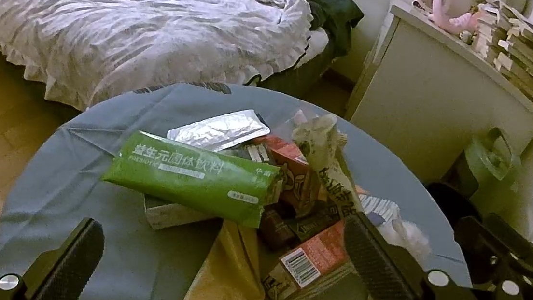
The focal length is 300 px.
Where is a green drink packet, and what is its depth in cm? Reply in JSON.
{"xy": [189, 183], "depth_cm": 23.3}
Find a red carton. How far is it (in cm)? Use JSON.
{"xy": [310, 263], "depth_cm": 21.3}
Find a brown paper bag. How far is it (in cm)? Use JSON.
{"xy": [218, 292], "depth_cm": 21.5}
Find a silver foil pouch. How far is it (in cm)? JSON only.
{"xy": [218, 130], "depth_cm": 29.2}
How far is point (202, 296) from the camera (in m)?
0.210
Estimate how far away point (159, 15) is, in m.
0.794
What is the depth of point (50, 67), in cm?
78.1
